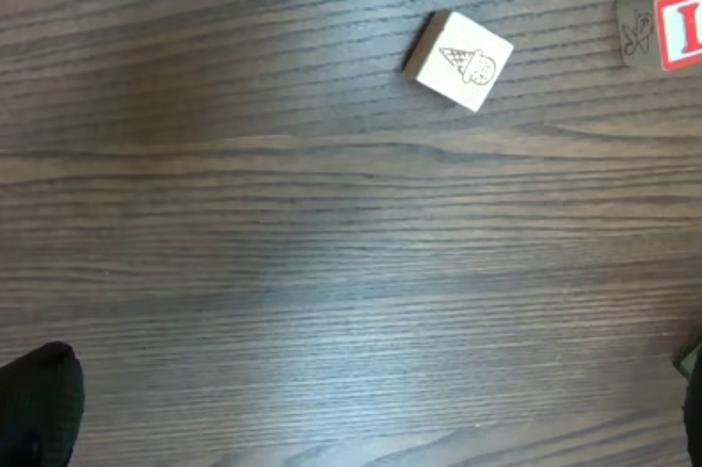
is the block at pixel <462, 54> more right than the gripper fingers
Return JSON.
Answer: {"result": true}
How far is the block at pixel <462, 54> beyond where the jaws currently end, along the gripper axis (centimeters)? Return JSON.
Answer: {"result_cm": 15.3}
